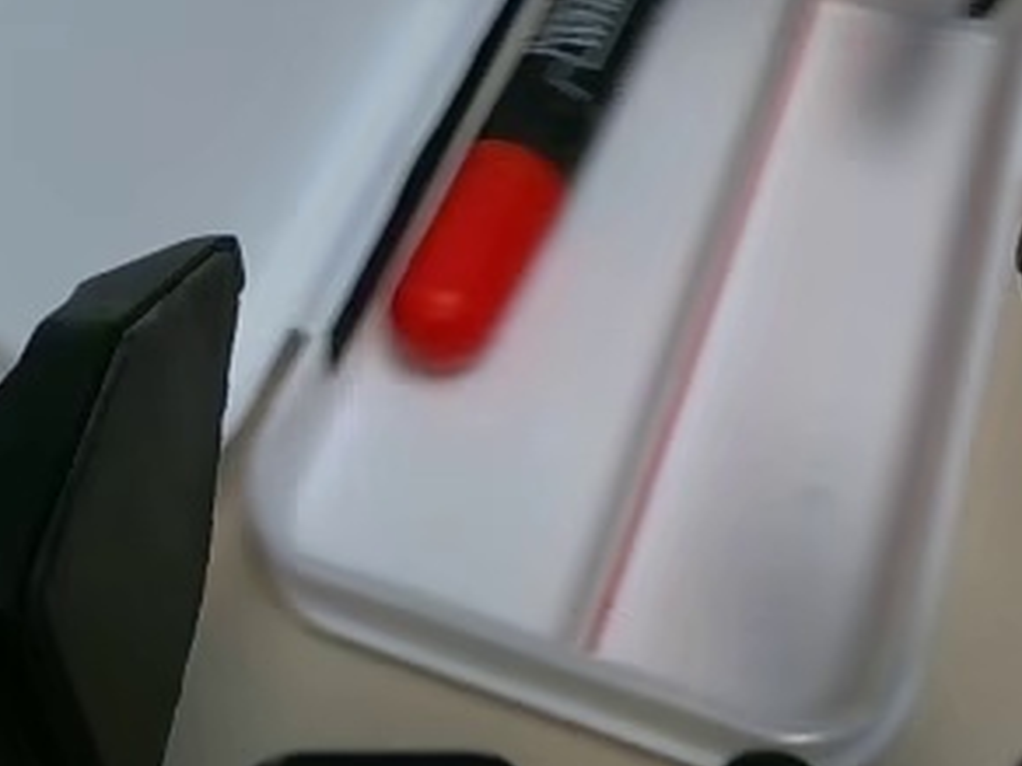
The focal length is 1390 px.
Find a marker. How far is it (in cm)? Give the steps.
Location: (495, 218)
Edges: (524, 58), (610, 104)
Apparent size = sqrt((610 - 524)**2 + (104 - 58)**2) = 98 px
Real size ~ 1.5 cm
Distance = focal length * real size / apparent size = 1390 * 1.5 / 98 = 21.3 cm
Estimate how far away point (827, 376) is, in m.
0.193
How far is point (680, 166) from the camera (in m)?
0.215
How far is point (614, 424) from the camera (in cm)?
18.8
